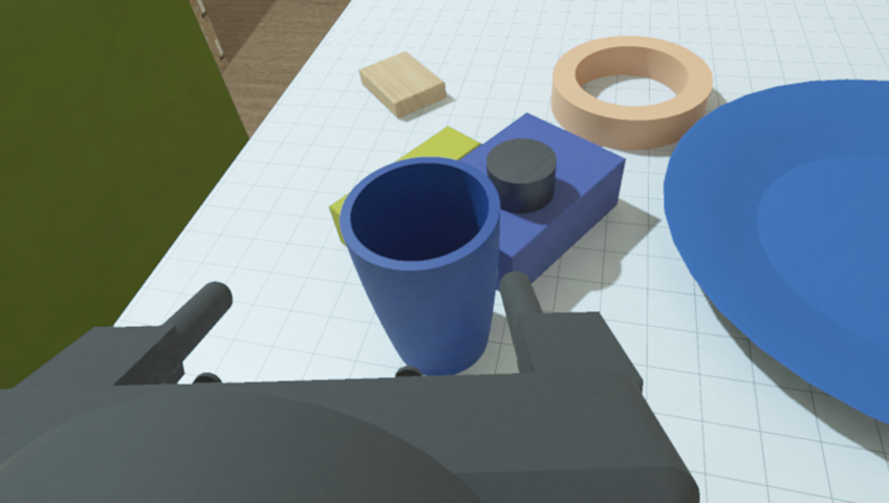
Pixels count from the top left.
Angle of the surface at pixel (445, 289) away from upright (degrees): 2 degrees
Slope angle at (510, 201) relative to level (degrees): 90 degrees
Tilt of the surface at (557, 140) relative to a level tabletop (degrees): 0 degrees
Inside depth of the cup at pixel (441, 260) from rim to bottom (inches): 3 in
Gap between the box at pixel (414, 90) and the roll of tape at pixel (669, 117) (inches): 3 in
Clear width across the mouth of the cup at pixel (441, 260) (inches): 2 in
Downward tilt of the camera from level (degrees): 48 degrees
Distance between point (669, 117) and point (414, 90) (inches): 7 in
